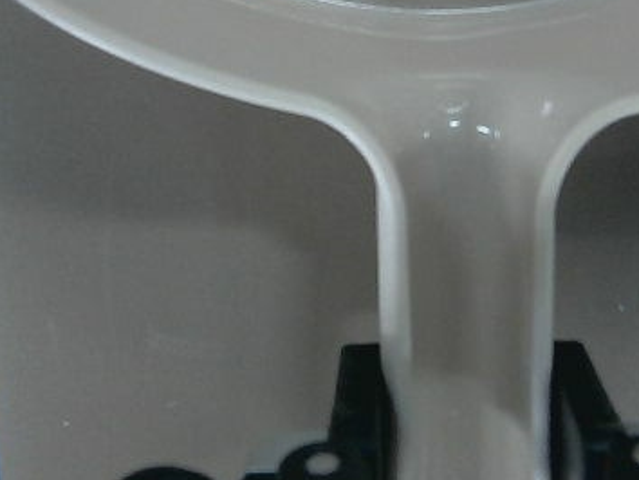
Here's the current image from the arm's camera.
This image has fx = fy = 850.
How far from the camera would you say pixel (430, 327) is in mm? Return JSON.
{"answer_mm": 149}
Pixel (625, 435) vs pixel (531, 399): is the first one nearer the camera? Return JSON.
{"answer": true}
Work out how much farther pixel (287, 347) lies from the camera than pixel (564, 109) does. [mm] Return JSON.
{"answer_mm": 81}
Give the depth of pixel (13, 212) relative to the camera. [mm] Return JSON.
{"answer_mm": 216}
